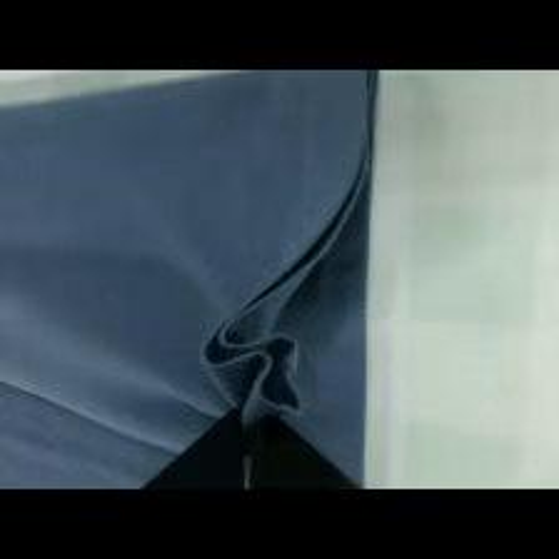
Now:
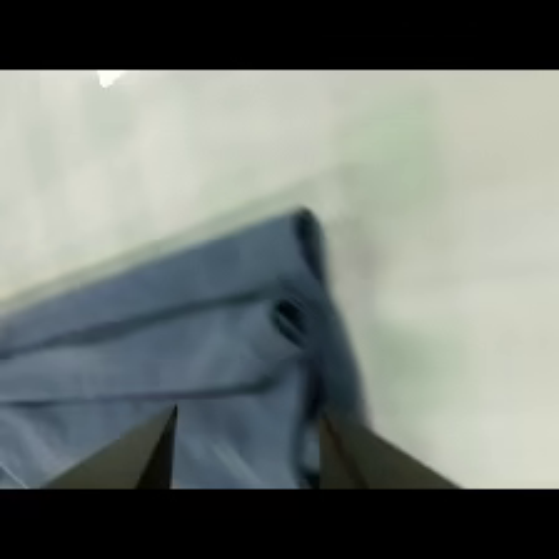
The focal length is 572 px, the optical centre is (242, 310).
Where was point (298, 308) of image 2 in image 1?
moved
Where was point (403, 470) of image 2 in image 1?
on the gripper
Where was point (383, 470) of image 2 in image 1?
on the gripper
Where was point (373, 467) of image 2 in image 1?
on the gripper
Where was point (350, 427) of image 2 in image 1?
on the gripper
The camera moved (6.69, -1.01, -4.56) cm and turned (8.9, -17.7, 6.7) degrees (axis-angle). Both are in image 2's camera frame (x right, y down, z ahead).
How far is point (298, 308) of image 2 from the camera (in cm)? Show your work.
Same point in image 1: it moved, so can't triangulate
Depth ≈ 26.1 cm
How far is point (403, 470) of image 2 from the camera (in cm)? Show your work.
Same point in image 1: it moves with the camera, so can't triangulate
Depth ≈ 14.1 cm
